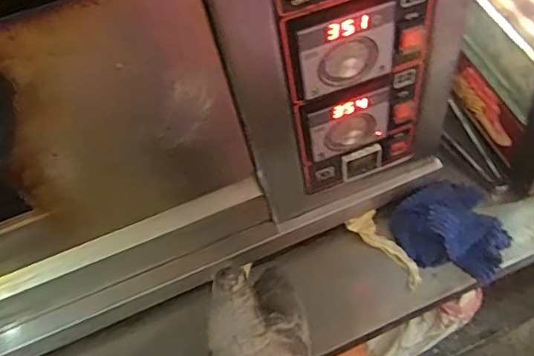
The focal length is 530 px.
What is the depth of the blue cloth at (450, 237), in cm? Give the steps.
Edge pixels: (392, 211), (510, 245)
Real size ≈ 17.0 cm
Size in the image = √((510 − 392)² + (245 − 211)²) = 123 px
Distance from the camera = focal length × real size / size in the image = 530 × 17.0 / 123 = 73.3 cm
